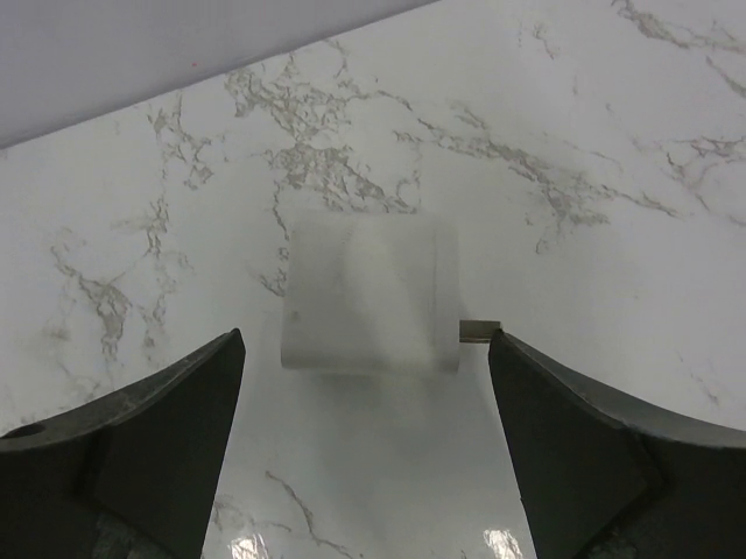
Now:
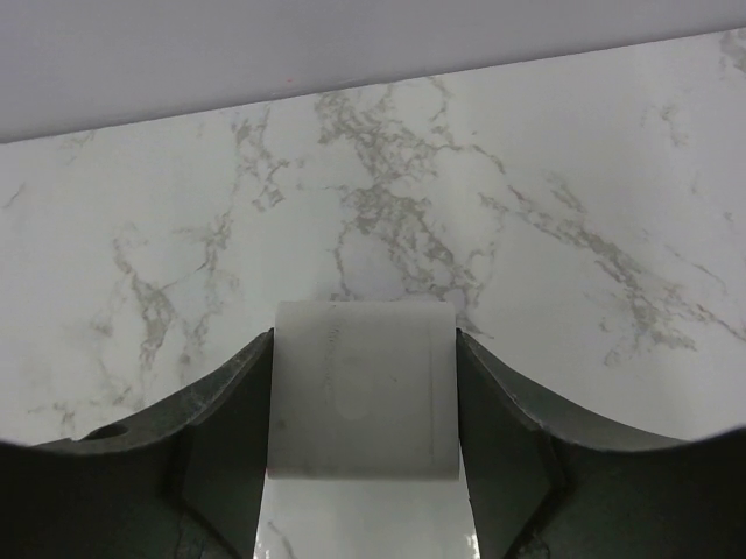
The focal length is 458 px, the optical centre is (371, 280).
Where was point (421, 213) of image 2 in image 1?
[345, 159]
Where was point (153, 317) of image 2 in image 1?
[107, 311]
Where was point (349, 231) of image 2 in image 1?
[282, 189]
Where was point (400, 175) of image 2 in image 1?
[318, 130]
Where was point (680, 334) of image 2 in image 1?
[593, 213]
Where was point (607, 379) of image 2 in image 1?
[543, 264]
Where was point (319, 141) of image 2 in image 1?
[236, 115]
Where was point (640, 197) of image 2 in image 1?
[533, 106]
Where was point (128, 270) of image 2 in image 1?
[72, 273]
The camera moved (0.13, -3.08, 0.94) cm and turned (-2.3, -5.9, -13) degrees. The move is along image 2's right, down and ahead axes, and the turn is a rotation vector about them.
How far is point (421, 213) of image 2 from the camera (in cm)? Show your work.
Same point in image 1: (345, 159)
Lens distortion: small
With the camera's turn undone = (345, 159) rotated by (2.3, 5.9, 13) degrees = (422, 141)
Shift in y = 141 - 213 = -72 px
Pixels from centre = 141 - 280 = -139 px
Depth = (focal length · move down - pixels from centre · move ahead) / shift = (458 · (-3.08) - (-139) · 0.94) / (-72) = (-1410.64 - (-130.66)) / (-72) = -1279.98 / (-72) = 17.8 cm
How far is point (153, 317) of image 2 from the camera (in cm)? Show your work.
Same point in image 1: (107, 311)
Lens distortion: small
With the camera's turn undone = (107, 311) rotated by (2.3, 5.9, 13) degrees = (168, 240)
Shift in y = 240 - 317 = -77 px
Pixels from centre = 240 - 280 = -40 px
Depth = (focal length · move down - pixels from centre · move ahead) / shift = (458 · (-3.08) - (-40) · 0.94) / (-77) = (-1410.64 - (-37.6)) / (-77) = -1373.04 / (-77) = 17.8 cm
